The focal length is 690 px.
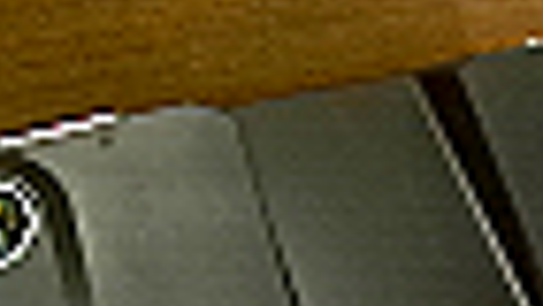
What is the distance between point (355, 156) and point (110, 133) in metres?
0.19

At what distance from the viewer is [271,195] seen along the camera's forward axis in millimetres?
520

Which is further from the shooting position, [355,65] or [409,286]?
[355,65]

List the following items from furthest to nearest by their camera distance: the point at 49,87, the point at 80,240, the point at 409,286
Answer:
1. the point at 49,87
2. the point at 409,286
3. the point at 80,240

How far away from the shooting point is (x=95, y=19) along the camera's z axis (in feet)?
2.54

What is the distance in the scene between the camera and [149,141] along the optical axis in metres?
0.47

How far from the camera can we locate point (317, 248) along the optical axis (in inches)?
20.04

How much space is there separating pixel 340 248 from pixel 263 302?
0.09 meters

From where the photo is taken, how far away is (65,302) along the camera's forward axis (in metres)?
0.42

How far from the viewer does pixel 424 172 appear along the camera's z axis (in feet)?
1.83

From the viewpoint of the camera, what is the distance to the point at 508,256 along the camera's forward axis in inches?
20.84

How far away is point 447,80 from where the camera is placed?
1.865ft

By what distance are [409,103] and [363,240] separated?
13.6 cm

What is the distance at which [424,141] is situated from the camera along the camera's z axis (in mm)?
572

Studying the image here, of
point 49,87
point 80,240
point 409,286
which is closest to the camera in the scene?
point 80,240

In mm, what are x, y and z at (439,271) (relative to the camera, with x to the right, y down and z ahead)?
(127, 90, 522)

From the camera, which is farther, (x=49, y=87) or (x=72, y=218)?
(x=49, y=87)

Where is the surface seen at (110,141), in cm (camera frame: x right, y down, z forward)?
(-10.8, -0.8, 46.6)

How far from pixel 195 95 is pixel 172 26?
0.08 metres

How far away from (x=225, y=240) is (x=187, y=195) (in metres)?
0.04

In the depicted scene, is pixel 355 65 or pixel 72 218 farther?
pixel 355 65

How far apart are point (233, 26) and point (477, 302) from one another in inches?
17.31

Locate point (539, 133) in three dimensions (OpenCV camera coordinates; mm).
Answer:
(211, -15, 552)
